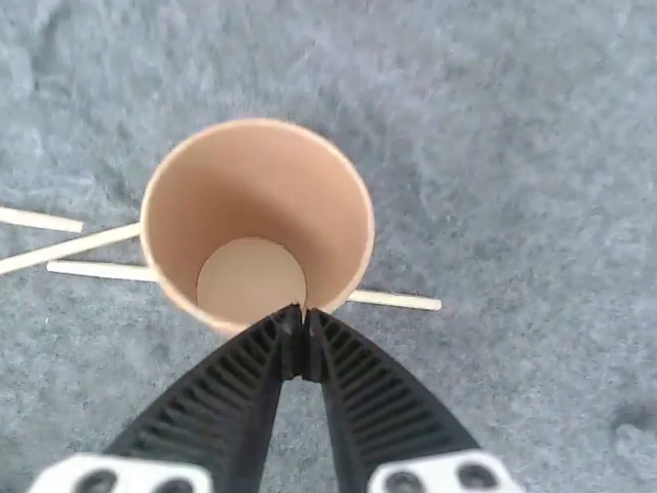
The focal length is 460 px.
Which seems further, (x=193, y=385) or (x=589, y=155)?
(x=589, y=155)

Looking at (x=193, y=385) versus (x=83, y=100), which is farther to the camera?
(x=83, y=100)

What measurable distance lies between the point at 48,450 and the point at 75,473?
0.195m

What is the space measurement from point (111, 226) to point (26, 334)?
0.064 m

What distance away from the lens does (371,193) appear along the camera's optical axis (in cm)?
24.5

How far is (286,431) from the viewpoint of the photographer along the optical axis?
9.71 inches

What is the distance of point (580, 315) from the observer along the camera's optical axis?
274 millimetres

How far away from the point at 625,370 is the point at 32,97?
35.3cm

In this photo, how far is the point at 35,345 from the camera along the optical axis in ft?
0.722

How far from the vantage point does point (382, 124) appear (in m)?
0.244

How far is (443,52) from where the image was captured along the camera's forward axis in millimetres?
247

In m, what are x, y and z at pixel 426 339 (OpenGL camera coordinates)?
(0.049, -0.051, -0.257)

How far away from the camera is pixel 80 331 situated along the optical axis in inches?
8.79

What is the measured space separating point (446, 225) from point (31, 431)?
0.233m

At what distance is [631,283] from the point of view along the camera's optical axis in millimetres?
279

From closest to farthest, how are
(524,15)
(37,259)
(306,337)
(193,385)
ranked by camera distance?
(193,385) → (306,337) → (37,259) → (524,15)

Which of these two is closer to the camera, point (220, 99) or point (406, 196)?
point (220, 99)

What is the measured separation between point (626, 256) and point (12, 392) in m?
0.338

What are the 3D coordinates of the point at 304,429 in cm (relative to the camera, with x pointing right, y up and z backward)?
(-1.8, -9.8, -24.8)

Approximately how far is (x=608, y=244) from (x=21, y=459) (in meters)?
0.334

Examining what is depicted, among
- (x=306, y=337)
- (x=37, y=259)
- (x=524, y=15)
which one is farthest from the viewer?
(x=524, y=15)

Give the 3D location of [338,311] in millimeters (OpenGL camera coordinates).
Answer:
(0, -35, -246)

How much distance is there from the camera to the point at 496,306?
26.4 cm
